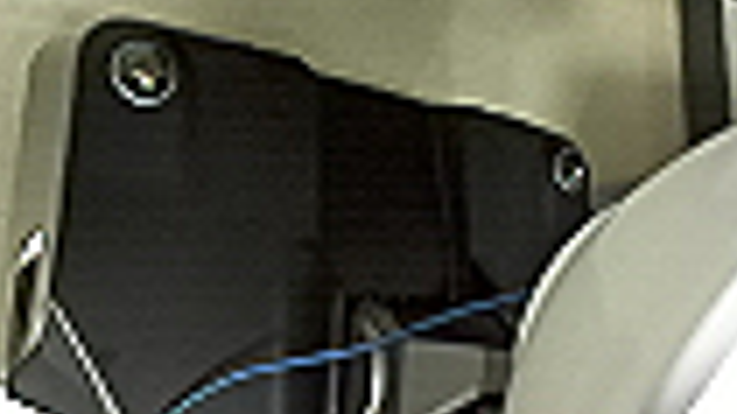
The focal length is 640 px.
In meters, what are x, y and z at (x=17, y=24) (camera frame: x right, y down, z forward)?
(-0.418, -0.218, 0.774)

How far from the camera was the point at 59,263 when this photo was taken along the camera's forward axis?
0.492 m

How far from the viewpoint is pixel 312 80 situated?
0.633 meters

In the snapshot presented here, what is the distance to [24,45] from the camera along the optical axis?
0.776 m

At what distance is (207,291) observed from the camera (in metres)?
0.537

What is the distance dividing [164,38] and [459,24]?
26.62 inches

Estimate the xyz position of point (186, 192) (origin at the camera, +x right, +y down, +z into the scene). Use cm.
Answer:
(-15.5, -1.2, 55.1)

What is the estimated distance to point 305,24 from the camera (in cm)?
96.6

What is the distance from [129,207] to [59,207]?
5.1 centimetres

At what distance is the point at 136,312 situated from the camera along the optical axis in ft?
1.668

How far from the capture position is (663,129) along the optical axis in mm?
1408

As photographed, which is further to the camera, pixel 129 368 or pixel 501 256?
pixel 501 256

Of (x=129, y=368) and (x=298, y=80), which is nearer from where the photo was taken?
(x=129, y=368)

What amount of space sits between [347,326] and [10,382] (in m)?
0.277

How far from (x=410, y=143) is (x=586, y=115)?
26.30 inches

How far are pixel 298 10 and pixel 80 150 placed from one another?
1.719 feet

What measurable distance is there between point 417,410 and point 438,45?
2.473 feet

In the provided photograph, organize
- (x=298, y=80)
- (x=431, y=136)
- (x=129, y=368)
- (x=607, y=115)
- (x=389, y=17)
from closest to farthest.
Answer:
(x=129, y=368)
(x=298, y=80)
(x=431, y=136)
(x=389, y=17)
(x=607, y=115)

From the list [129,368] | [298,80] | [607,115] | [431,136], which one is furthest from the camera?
[607,115]

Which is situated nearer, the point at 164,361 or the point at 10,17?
the point at 164,361

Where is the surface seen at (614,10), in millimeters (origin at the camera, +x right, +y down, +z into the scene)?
(530, -425, 1350)

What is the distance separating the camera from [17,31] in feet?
2.538

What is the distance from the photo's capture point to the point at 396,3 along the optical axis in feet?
3.458
